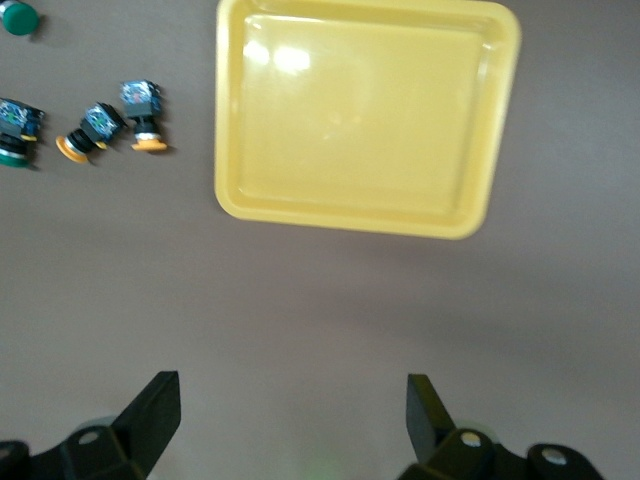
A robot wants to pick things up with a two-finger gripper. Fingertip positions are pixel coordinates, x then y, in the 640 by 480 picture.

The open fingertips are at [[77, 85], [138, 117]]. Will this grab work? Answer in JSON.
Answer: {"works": false, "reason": "slips"}

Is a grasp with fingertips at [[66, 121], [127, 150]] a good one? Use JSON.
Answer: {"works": true}

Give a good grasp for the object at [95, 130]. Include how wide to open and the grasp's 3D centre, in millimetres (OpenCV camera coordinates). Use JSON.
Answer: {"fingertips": [[82, 116], [114, 155]], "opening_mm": 60, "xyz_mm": [-286, -135, 490]}

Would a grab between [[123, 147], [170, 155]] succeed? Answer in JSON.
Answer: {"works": false, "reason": "slips"}

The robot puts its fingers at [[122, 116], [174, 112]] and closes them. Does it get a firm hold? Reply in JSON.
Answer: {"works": true}

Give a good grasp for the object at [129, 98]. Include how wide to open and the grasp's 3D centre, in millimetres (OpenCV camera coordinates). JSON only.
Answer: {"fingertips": [[140, 78], [155, 153]], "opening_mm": 90, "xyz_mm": [-219, -156, 481]}

